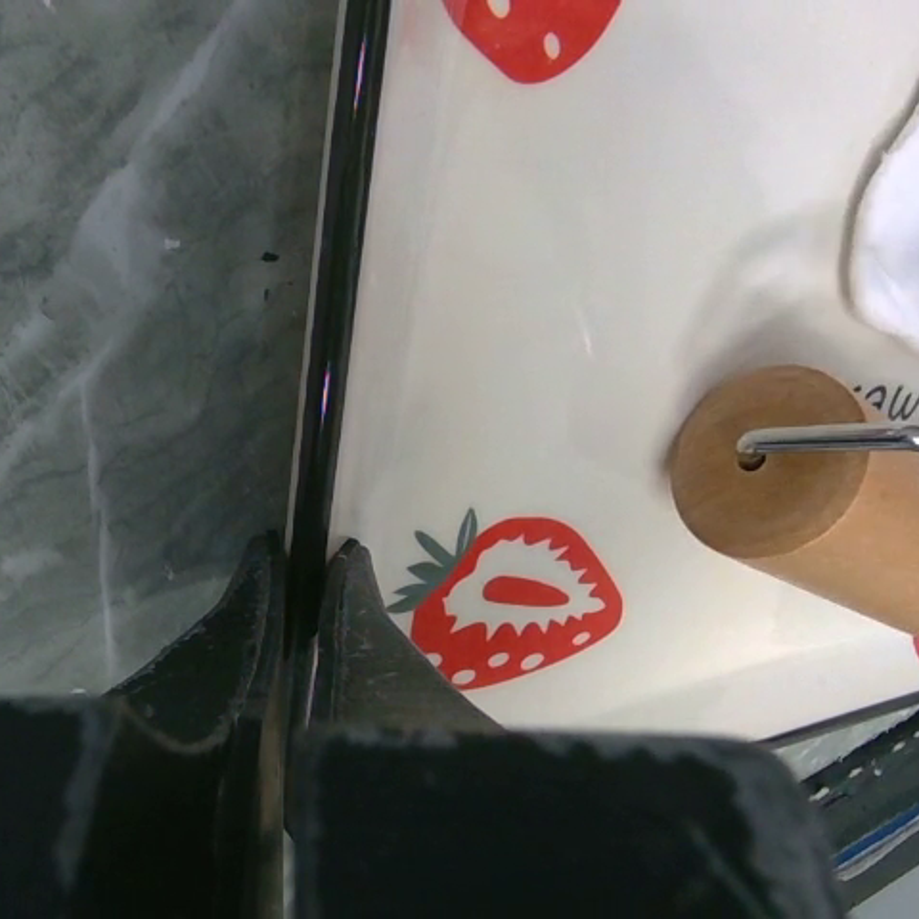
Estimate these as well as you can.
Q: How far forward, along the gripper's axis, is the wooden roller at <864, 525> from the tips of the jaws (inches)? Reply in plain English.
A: Along where the gripper points, the separation between its tips and the wooden roller at <864, 525> is 0.4 inches.
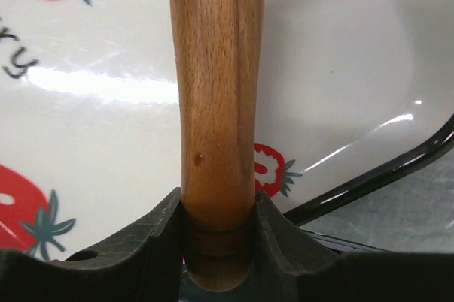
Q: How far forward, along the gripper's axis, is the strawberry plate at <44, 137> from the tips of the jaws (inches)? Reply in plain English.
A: Along where the gripper points, the separation between its tips and the strawberry plate at <44, 137> is 1.0 inches.
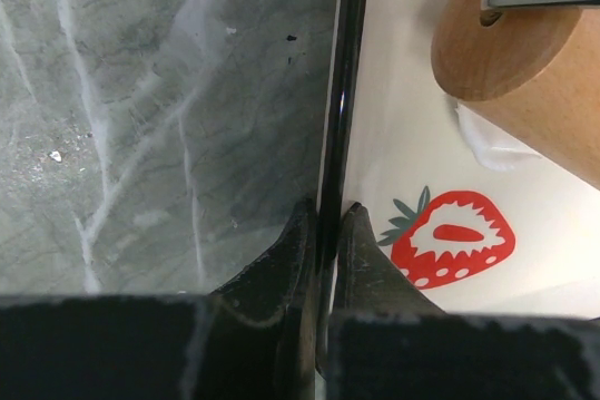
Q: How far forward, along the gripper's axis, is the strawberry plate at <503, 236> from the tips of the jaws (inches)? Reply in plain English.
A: Along where the gripper points, the separation between its tips and the strawberry plate at <503, 236> is 0.7 inches.
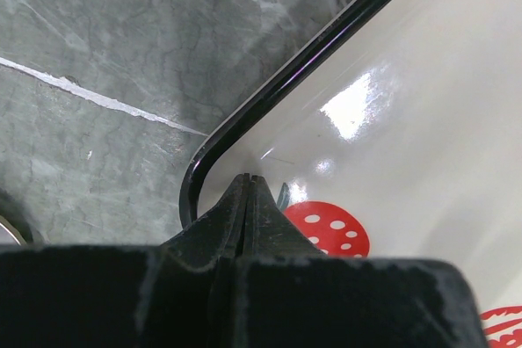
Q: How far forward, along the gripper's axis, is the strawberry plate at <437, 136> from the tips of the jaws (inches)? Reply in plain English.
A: Along where the gripper points, the separation between its tips and the strawberry plate at <437, 136> is 0.6 inches.
